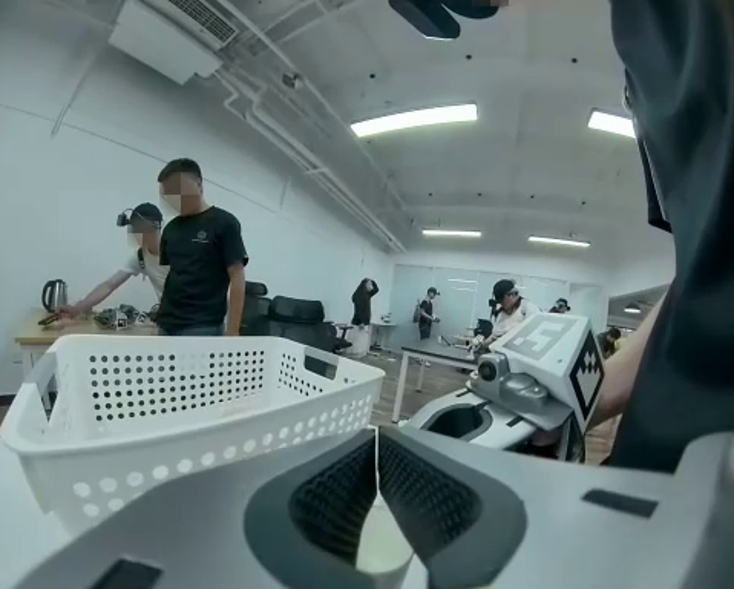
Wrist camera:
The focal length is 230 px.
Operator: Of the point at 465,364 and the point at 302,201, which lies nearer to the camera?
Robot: the point at 465,364
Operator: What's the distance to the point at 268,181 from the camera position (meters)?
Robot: 2.86 m
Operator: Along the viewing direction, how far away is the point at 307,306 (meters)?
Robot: 1.50 m
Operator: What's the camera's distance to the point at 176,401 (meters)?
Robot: 0.28 m
